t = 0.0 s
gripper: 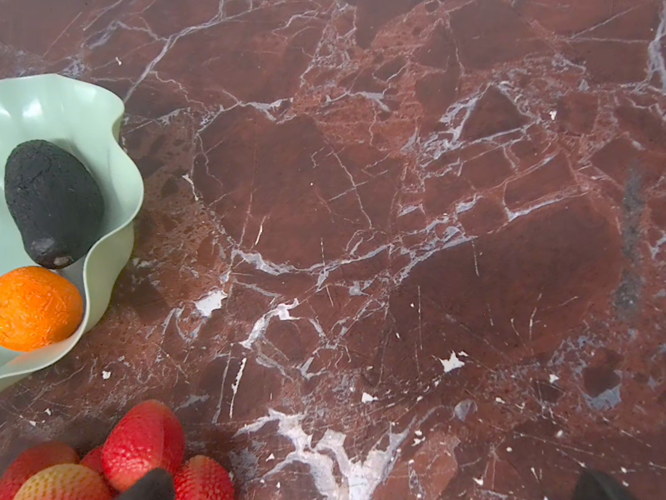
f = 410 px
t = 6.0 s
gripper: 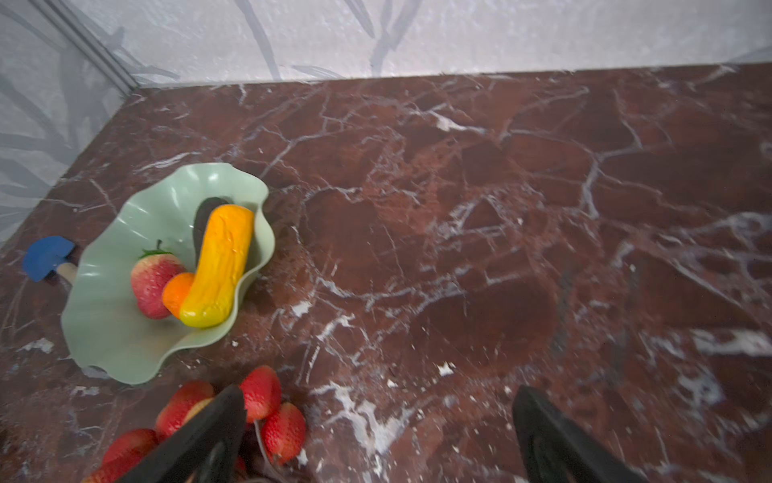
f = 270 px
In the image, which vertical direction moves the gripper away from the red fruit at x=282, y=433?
Up.
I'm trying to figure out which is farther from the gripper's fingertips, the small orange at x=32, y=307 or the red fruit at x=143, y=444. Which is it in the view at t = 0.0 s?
The small orange.
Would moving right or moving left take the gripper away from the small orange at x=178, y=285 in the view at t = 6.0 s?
Right.
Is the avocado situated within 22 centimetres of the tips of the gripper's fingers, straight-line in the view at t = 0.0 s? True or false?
False.
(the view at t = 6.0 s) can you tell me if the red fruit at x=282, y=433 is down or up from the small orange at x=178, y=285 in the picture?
Down.
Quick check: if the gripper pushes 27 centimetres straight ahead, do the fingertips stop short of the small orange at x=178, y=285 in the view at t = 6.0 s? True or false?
False.
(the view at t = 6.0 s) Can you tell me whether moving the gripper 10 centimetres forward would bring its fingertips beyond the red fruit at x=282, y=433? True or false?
True.
